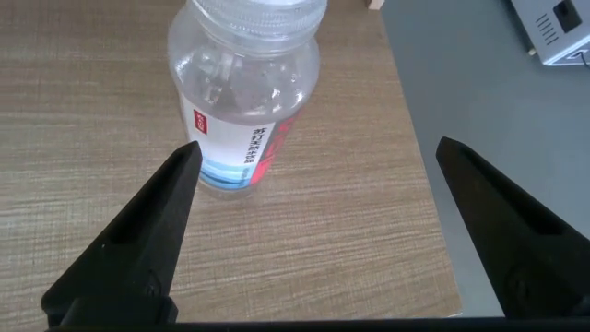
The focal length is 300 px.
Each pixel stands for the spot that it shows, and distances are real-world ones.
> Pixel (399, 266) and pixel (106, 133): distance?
Around 10.6 in.
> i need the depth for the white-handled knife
Not in frame.
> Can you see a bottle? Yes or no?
Yes.
